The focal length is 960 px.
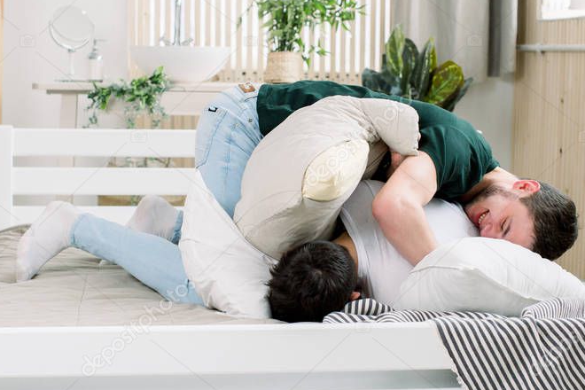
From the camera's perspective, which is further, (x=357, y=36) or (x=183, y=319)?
(x=357, y=36)

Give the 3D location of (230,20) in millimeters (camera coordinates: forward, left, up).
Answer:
(4390, 285, 796)

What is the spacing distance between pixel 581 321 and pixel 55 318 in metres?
0.87

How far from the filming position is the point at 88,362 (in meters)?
1.43

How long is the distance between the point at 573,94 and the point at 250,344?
2649 mm

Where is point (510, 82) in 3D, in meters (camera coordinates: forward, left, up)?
(4.45, -1.01, 0.52)

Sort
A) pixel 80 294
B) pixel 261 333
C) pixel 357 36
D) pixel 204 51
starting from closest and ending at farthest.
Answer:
1. pixel 261 333
2. pixel 80 294
3. pixel 204 51
4. pixel 357 36

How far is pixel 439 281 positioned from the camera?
156cm

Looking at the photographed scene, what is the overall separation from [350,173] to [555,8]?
2.74 metres

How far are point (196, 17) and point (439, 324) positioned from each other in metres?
3.12

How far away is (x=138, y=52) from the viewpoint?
380cm

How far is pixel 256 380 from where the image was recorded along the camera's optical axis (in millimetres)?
1502

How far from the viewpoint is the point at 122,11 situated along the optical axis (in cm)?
432

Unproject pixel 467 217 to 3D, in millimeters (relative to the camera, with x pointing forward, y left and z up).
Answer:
(1874, -343, -44)

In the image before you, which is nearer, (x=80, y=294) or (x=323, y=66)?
(x=80, y=294)

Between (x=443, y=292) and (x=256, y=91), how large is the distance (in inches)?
26.9

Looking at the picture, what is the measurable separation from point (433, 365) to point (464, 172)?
473mm

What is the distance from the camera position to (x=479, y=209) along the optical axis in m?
1.86

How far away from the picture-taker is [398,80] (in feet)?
13.1

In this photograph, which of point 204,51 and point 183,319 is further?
point 204,51

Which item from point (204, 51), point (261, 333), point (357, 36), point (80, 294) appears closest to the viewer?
point (261, 333)

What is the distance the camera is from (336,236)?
1.79 meters

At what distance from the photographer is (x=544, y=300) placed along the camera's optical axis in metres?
1.60
